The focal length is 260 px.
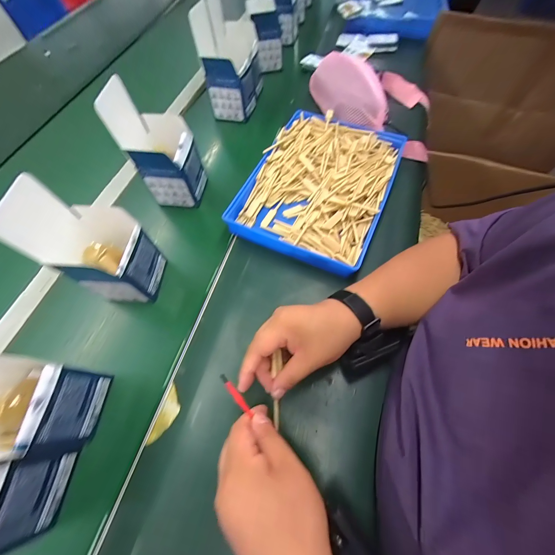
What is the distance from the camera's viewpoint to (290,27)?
704mm

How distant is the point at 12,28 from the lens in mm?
1338

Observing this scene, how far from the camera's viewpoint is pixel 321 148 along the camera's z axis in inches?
18.60

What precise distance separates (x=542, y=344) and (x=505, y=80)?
94.1 centimetres

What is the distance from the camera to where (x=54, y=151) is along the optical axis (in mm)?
613

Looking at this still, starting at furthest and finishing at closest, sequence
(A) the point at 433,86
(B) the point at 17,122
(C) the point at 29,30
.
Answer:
(C) the point at 29,30
(A) the point at 433,86
(B) the point at 17,122

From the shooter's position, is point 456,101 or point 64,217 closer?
point 64,217

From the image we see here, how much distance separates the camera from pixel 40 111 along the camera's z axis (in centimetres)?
58.2

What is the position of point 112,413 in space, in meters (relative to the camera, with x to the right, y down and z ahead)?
(-0.242, 0.199, 0.373)

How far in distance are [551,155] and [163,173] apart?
1.289 meters

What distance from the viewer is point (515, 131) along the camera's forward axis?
88.2 centimetres

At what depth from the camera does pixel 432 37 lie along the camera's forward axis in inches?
25.70

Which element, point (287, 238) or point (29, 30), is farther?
point (29, 30)

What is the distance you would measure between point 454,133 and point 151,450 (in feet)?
4.127

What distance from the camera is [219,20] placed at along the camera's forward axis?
0.534 m

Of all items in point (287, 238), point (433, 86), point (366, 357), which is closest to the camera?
point (366, 357)

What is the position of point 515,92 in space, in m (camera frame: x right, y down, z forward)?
(0.719, -0.558, 0.771)

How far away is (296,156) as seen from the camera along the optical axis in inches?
18.86

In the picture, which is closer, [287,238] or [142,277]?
[142,277]

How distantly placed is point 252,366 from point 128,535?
243 millimetres

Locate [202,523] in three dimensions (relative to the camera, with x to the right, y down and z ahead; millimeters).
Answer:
(-94, 308, 320)

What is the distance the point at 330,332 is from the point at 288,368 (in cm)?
6.0

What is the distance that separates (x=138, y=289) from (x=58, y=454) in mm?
202
